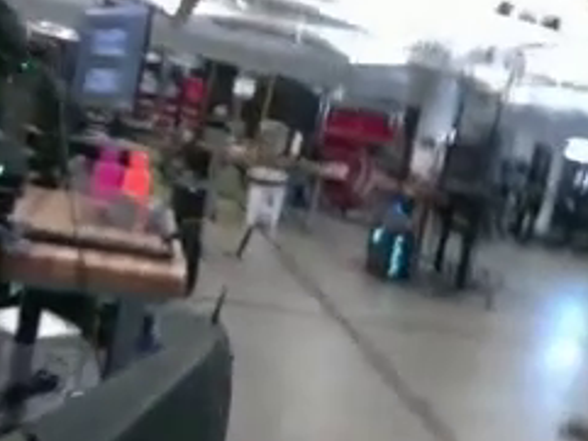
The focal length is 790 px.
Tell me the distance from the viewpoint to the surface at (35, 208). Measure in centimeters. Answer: approximately 210.5 cm
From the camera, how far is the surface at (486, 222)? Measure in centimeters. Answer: approximately 595.1 cm
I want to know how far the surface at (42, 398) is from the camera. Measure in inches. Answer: approximately 101.0 in
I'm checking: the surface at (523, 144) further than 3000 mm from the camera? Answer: yes
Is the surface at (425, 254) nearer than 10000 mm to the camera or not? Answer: yes
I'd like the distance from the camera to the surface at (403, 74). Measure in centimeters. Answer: approximately 573.3 cm
